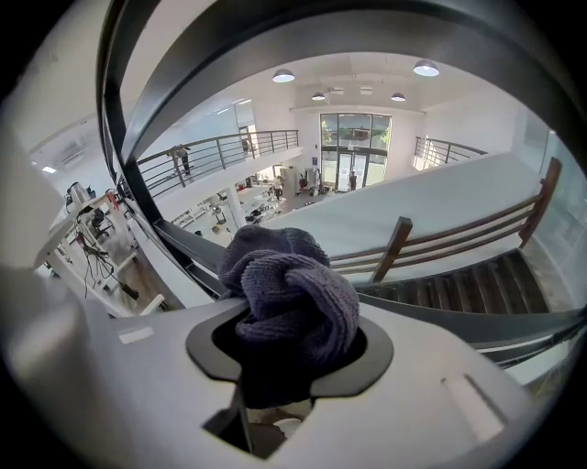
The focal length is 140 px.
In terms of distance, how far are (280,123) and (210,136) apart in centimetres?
241.7

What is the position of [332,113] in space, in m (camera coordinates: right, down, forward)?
(1.546, -4.440, 4.172)

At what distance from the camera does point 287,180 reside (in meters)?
6.264

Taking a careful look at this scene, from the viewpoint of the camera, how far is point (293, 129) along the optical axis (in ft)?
16.017

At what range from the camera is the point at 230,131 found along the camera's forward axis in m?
3.498

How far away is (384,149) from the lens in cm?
418.9

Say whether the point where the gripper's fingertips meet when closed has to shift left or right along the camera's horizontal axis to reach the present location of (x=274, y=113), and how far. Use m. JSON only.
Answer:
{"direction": "left", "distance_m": 0.544}

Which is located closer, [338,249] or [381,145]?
[338,249]

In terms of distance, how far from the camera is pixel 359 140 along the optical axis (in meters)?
4.420

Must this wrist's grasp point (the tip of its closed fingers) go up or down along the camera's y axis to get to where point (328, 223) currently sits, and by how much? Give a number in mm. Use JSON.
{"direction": "up", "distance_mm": 127}

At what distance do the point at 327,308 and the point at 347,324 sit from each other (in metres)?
0.023

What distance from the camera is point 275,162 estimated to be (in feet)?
13.071

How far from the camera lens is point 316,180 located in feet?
19.275

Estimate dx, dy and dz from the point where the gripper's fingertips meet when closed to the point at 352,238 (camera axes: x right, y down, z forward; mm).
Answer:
(662, 40, 1298)

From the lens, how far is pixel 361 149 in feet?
15.085

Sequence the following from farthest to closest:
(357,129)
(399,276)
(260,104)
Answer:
(357,129) → (260,104) → (399,276)

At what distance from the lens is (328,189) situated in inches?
242.12

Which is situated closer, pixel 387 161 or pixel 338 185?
pixel 387 161

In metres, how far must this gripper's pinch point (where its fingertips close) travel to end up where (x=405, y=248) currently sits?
1.536

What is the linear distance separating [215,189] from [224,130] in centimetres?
259.6

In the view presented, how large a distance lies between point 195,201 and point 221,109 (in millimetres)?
3255

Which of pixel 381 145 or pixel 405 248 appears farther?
pixel 381 145

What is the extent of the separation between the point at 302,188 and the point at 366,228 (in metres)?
5.416

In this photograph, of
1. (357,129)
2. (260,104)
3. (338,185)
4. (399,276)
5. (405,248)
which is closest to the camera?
(405,248)

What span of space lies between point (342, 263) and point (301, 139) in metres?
5.473

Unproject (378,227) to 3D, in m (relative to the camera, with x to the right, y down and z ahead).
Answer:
(0.836, -0.023, 1.200)

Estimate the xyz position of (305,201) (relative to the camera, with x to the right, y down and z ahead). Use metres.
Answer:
(0.611, -1.252, 5.836)
